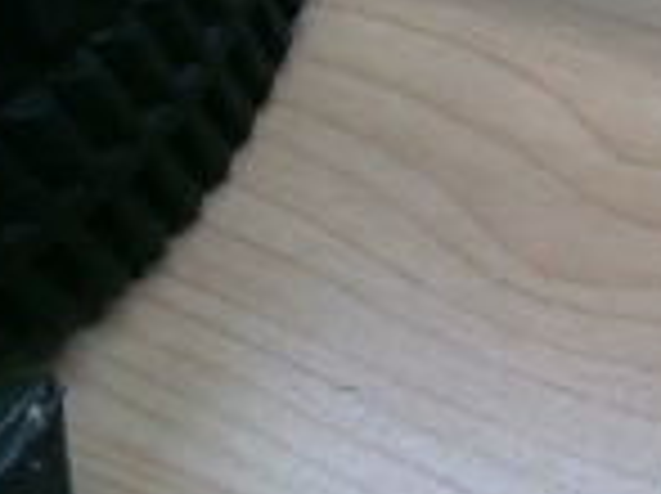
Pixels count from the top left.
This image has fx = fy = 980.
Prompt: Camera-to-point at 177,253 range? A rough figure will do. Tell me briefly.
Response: Approximately 152 millimetres.

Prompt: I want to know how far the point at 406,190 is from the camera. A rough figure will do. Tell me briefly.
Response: 153 millimetres from the camera.

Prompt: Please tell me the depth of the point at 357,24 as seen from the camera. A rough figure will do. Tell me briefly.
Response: 176 millimetres from the camera.

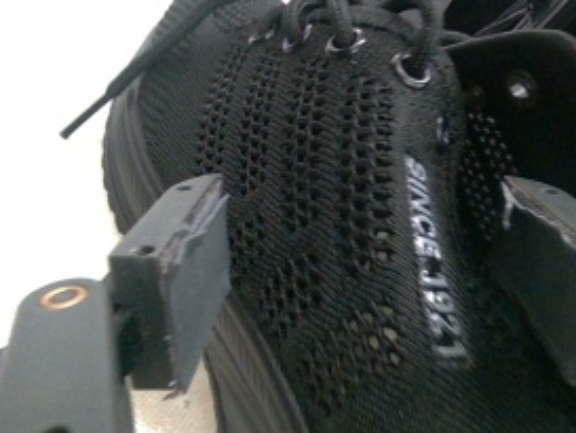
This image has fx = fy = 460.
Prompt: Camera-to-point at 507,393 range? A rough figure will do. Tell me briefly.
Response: Approximately 100 millimetres.

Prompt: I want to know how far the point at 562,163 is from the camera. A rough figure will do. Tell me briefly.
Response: 124 millimetres from the camera.

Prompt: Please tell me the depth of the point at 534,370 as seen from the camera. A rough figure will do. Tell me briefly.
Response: 98 millimetres from the camera.

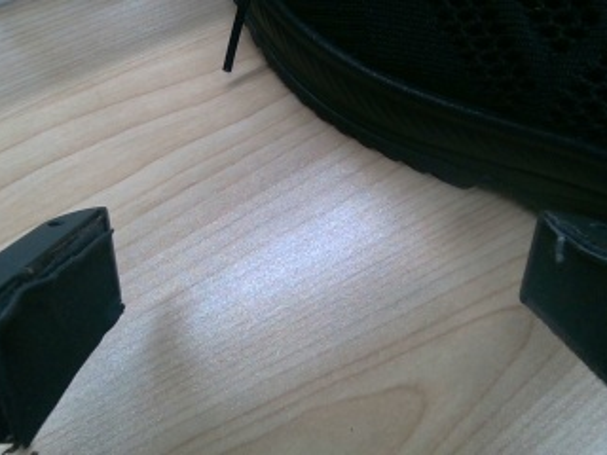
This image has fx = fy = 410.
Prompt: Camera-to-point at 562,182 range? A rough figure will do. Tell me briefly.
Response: Approximately 104 millimetres.

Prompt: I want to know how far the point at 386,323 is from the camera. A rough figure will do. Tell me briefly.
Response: 114 millimetres from the camera.

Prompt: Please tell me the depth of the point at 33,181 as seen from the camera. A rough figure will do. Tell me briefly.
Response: 130 millimetres from the camera.

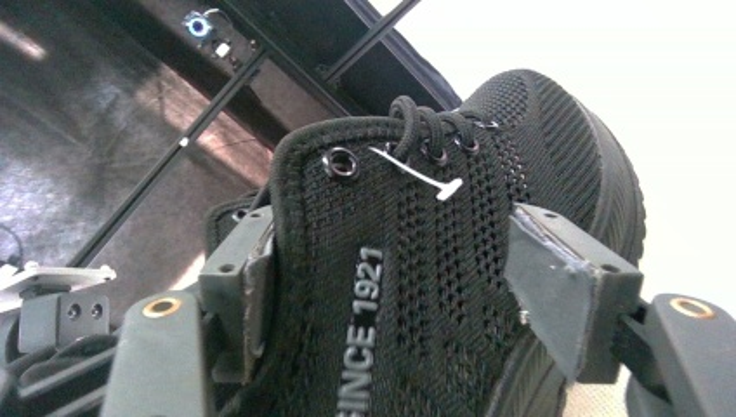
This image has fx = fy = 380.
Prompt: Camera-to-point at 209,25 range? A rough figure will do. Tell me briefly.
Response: Approximately 1271 millimetres.

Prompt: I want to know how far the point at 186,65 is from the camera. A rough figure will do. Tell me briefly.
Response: 1260 millimetres from the camera.

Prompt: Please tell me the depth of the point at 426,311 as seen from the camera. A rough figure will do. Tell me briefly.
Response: 93 millimetres from the camera.

